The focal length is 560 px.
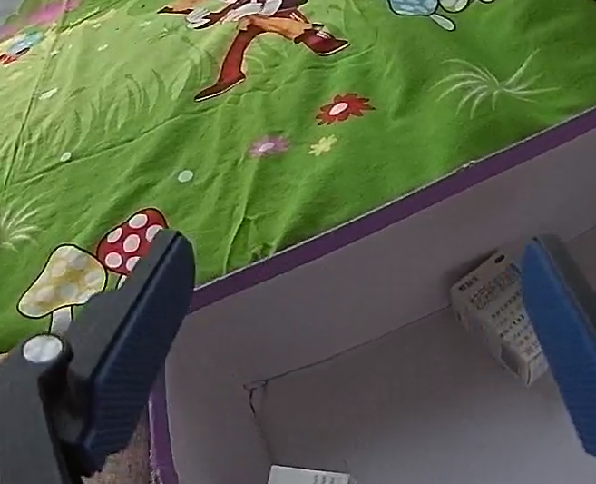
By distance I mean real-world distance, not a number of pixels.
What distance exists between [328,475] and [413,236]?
0.426 feet

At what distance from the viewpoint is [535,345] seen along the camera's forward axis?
27.8 centimetres

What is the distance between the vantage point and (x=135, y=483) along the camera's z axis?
0.242 metres

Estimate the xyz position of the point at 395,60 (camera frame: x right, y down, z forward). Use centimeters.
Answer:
(6.2, -11.5, 33.8)

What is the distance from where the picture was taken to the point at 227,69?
41.1cm

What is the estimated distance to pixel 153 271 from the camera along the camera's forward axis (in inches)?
4.09

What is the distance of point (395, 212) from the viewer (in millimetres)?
272

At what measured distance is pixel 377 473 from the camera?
0.296 meters

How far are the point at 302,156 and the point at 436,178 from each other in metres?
0.084

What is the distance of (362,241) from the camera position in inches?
11.00

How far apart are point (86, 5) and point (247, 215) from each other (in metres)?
0.473

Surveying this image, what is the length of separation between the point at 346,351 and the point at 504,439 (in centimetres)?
11.1

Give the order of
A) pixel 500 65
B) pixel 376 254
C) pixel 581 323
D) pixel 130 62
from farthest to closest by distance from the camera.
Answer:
pixel 130 62 > pixel 500 65 > pixel 376 254 > pixel 581 323

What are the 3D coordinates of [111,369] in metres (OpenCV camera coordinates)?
(-0.029, 0.021, 0.082)

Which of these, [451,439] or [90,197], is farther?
[90,197]

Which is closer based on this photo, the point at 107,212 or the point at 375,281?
the point at 375,281

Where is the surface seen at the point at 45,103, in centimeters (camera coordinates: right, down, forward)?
(-23.7, -11.5, 47.2)

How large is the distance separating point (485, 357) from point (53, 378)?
0.288 m

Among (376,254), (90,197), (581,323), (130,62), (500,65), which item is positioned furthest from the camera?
(130,62)

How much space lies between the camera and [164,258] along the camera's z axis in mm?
109

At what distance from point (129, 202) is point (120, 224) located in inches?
0.66

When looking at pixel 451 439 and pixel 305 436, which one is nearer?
pixel 451 439

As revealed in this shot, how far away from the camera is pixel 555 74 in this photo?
0.293 m
